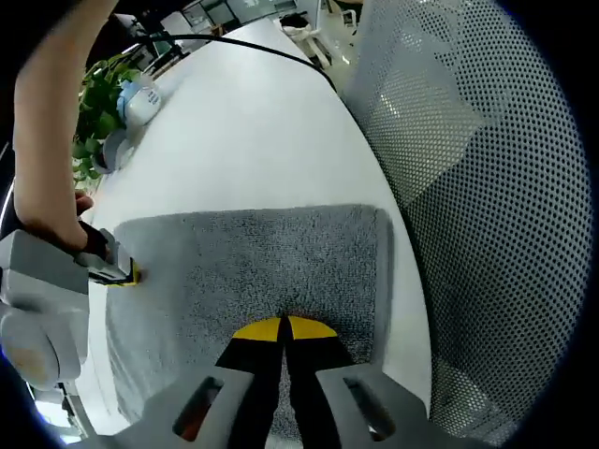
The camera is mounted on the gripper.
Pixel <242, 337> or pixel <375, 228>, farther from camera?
Pixel <375, 228>
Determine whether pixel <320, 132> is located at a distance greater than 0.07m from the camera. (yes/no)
Yes
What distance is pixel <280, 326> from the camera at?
0.095m
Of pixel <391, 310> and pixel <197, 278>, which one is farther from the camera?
Pixel <197, 278>
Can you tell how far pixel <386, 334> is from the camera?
0.099m
